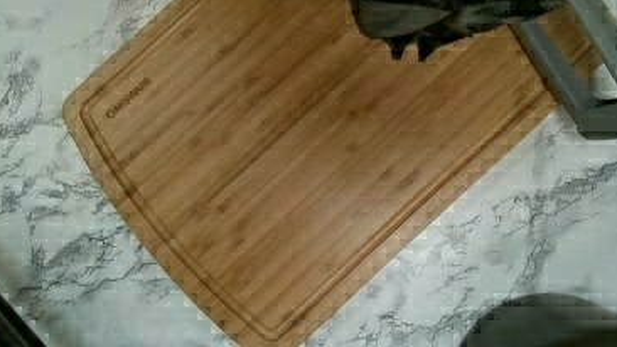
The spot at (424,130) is 1.5 cm above the counter.
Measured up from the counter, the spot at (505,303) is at 0.0 cm.
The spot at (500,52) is 1.5 cm above the counter.
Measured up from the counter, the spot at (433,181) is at 1.6 cm.
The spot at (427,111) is 1.5 cm above the counter.
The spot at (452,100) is 1.5 cm above the counter.
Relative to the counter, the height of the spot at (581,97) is 3.5 cm.
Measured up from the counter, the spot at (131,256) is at 0.0 cm.
